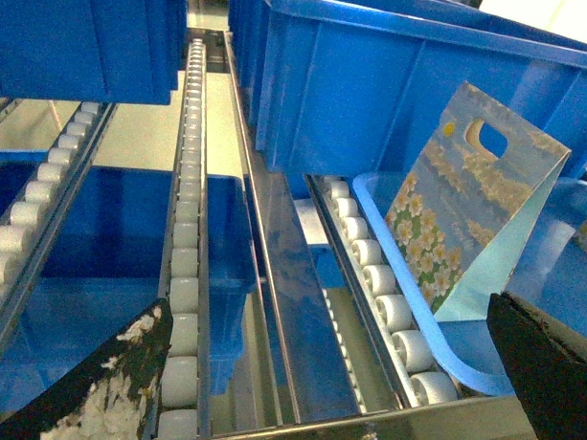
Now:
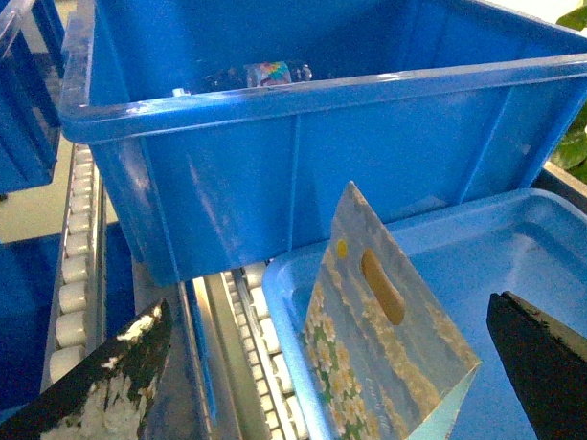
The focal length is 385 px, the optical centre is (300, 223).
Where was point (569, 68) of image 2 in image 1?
out of view
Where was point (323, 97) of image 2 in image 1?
[447, 30]
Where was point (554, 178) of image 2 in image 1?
out of view
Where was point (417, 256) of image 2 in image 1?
hidden
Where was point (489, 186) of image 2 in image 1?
hidden
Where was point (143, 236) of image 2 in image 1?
[281, 115]
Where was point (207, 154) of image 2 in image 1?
[353, 54]
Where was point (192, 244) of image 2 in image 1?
[311, 136]
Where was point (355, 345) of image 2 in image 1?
[448, 200]
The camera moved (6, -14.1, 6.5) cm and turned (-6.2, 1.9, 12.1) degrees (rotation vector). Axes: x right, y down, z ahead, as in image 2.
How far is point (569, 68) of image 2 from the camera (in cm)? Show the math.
Match in image 1: out of view, so can't triangulate
Estimated depth ≈ 32.4 cm
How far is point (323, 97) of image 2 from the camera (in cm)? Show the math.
Match in image 1: (447, 30)
Lens distortion: small
Corrected for the turn = (447, 30) rotated by (6.2, -1.9, -12.1) degrees = (392, -50)
Shift in y = -50 - 97 = -147 px
Pixels from centre = -50 - 223 = -273 px
Depth = (focal length * move down - pixels from centre * move ahead) / shift = (385 * (-14.1) - (-273) * 6.5) / (-147) = (-5428.5 - (-1774.5)) / (-147) = -3654 / (-147) = 24.9 cm
